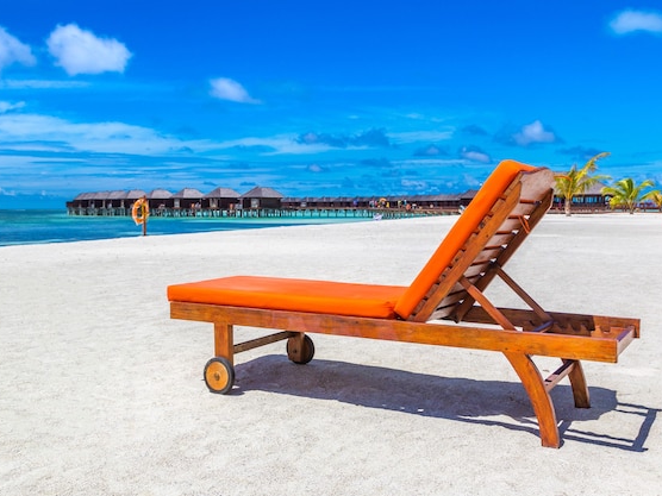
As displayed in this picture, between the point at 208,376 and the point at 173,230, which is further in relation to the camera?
the point at 173,230

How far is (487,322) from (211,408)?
1472 millimetres

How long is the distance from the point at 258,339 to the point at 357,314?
34.7 inches

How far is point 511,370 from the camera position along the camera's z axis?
4.20 metres

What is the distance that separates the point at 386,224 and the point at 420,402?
25.8 meters

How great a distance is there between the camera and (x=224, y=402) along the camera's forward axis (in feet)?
11.5

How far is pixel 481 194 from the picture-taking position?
114 inches

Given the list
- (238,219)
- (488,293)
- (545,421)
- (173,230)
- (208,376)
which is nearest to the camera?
(545,421)

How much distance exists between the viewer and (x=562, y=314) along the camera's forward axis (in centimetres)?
339

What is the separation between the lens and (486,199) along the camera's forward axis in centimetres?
288

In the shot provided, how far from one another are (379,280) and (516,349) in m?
5.56

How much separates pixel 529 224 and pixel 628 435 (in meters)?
1.05

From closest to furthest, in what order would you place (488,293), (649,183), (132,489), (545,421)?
1. (132,489)
2. (545,421)
3. (488,293)
4. (649,183)

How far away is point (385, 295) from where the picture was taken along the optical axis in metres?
3.43

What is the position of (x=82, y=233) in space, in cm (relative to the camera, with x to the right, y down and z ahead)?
(-1424, -82, 3985)

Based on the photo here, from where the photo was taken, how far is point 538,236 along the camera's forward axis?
1901 centimetres

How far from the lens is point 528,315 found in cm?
349

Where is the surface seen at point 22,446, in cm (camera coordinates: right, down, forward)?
(-127, 82, 286)

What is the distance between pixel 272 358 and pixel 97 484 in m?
2.05

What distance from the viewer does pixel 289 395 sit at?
363 centimetres

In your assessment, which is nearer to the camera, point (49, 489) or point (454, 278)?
point (49, 489)

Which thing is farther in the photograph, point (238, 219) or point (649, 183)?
point (238, 219)

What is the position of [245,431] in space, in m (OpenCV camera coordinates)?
(-0.38, 0.81, 3.06)
